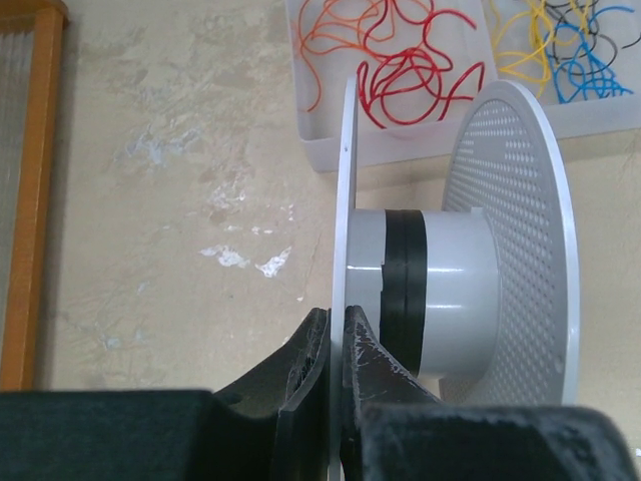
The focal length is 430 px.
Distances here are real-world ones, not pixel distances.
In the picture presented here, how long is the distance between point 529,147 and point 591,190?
0.754 feet

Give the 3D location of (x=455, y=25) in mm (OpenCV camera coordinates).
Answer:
(114, -182, 355)

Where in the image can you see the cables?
(522, 49)

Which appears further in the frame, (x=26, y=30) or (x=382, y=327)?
(x=26, y=30)

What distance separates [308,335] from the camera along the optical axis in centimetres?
11.2

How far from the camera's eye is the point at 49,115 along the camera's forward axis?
1.257ft

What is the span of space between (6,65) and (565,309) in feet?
1.662

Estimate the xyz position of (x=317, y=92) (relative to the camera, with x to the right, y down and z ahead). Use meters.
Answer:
(-0.001, -0.124, 0.364)

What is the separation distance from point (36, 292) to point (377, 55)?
1.080ft

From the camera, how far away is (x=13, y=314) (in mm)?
346

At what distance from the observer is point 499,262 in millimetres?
155

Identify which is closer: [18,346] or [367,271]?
[367,271]

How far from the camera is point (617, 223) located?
1.008 feet

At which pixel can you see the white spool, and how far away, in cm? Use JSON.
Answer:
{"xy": [452, 290], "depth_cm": 15.6}

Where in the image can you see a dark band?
[402,290]

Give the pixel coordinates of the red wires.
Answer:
(412, 86)

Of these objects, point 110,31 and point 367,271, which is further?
point 110,31

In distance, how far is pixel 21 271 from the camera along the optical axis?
352 millimetres

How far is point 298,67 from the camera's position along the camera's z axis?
0.350m

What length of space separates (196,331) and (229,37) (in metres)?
0.259

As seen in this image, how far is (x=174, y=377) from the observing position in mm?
339
